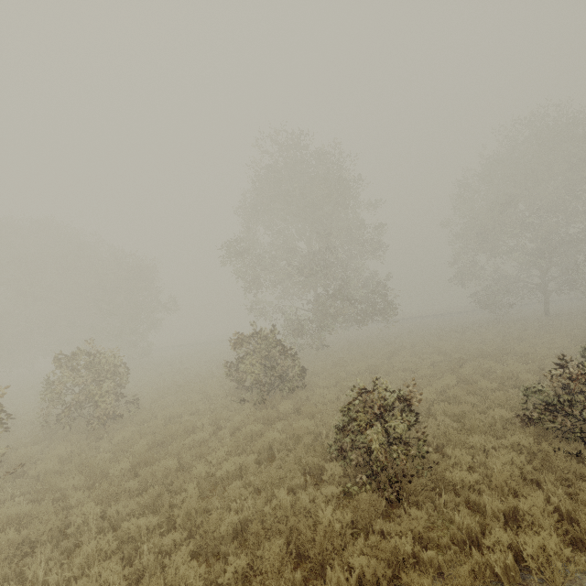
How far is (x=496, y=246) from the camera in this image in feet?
98.8

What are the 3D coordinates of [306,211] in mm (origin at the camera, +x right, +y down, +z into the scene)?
(1004, -6197, 22156)

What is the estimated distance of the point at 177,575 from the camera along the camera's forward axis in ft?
13.9

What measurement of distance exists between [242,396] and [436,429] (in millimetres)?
8678

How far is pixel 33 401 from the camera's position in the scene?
741 inches

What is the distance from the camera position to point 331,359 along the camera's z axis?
20812mm

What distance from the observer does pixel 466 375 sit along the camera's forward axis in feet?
41.4

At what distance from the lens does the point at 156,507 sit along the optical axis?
641 centimetres

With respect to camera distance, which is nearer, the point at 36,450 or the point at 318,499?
the point at 318,499

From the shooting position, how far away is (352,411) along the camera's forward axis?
20.1 feet

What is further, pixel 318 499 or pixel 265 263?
pixel 265 263

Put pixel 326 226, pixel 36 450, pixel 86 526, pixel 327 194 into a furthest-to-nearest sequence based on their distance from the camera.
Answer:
pixel 326 226 → pixel 327 194 → pixel 36 450 → pixel 86 526

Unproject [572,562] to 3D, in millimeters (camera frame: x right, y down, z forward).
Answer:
(3905, 3764, 4090)

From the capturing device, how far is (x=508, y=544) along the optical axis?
4.48m

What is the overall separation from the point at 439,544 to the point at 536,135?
3012 centimetres

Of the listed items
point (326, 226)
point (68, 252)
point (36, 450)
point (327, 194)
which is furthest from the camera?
point (68, 252)

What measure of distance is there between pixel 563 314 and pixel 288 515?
1348 inches

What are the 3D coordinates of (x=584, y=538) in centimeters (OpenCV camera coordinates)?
(433, 365, 435)

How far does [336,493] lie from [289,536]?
151 centimetres

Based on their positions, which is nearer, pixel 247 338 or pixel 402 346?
pixel 247 338

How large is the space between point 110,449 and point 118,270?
25.4 metres

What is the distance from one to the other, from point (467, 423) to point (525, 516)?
152 inches

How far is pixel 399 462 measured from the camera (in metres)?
5.50
